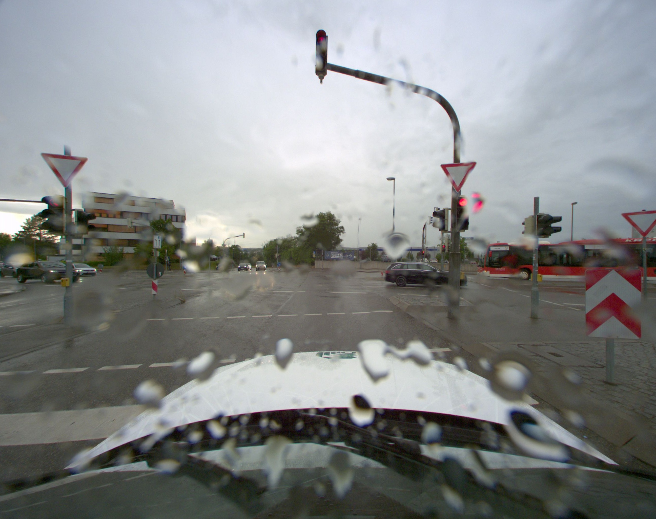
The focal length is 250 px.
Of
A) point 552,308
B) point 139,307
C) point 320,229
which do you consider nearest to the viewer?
point 552,308

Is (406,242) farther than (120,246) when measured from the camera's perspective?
No

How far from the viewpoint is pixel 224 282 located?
1902 cm

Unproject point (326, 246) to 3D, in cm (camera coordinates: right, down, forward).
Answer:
(-118, -226, 4787)

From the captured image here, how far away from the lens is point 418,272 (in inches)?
561

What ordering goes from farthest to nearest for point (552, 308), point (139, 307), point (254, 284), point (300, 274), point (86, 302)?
point (300, 274), point (254, 284), point (86, 302), point (139, 307), point (552, 308)

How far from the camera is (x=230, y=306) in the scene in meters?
8.41

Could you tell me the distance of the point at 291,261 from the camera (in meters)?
78.4

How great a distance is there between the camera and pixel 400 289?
12891mm

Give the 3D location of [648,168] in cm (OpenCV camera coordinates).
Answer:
(323, -91, 251)

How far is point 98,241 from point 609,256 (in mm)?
80843

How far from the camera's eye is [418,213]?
6.73 metres

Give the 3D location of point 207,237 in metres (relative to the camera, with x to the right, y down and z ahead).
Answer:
(-19.68, -3.19, 38.48)

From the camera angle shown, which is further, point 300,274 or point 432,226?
point 300,274

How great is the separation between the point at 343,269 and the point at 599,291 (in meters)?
35.8

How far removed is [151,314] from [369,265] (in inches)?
1268

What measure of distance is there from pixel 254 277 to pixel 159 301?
50.5 ft

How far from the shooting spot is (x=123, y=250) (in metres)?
56.5

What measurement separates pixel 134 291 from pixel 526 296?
35.4ft

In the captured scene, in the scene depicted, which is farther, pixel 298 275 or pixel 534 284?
pixel 298 275

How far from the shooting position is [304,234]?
56621mm

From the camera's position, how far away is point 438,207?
21.3 feet

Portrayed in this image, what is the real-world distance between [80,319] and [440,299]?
34.5 feet
